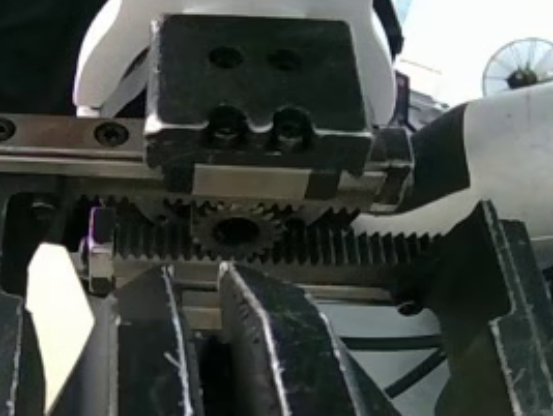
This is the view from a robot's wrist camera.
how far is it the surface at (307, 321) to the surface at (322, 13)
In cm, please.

7.5 centimetres

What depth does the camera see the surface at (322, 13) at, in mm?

138 millimetres

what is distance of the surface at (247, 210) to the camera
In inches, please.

5.3 inches

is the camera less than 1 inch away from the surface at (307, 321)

nope

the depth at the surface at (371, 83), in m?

0.148 metres

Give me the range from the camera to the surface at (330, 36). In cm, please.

13.6 centimetres

